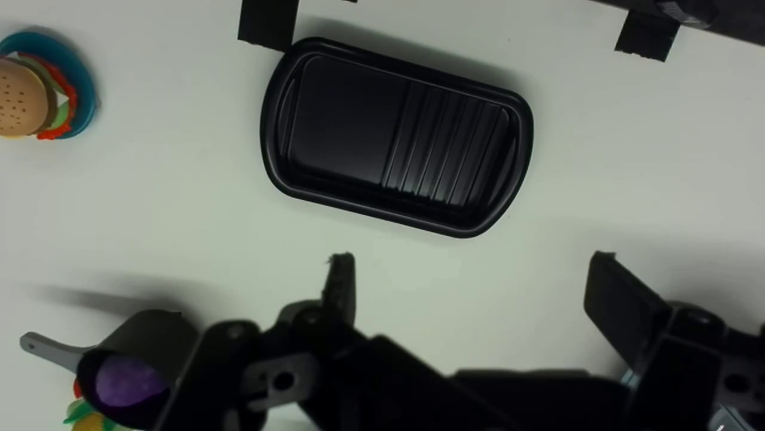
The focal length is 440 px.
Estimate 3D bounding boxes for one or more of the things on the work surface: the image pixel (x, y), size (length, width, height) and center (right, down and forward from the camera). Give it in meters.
1. black rectangular tray: [342, 126], [0.252, 0.153, 0.029], [0.013, -0.070, 0.433] m

